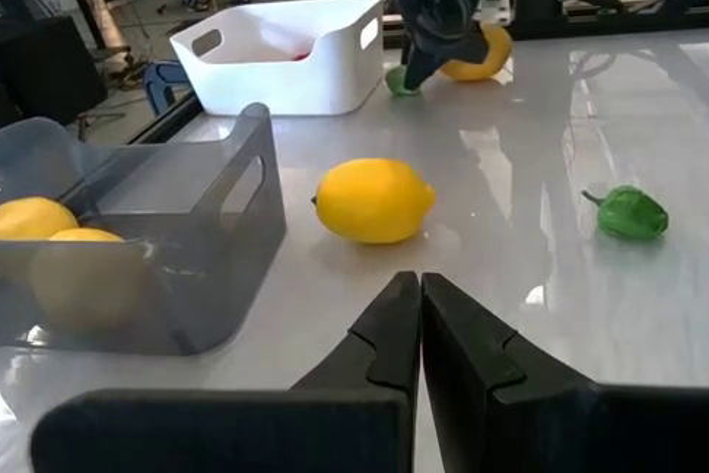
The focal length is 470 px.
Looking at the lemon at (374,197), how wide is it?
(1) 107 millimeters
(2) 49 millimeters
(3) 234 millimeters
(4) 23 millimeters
(2) 49 millimeters
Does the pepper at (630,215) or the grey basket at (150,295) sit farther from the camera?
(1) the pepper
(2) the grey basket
(1) the pepper
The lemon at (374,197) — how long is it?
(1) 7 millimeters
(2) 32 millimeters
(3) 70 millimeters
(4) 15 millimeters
(3) 70 millimeters
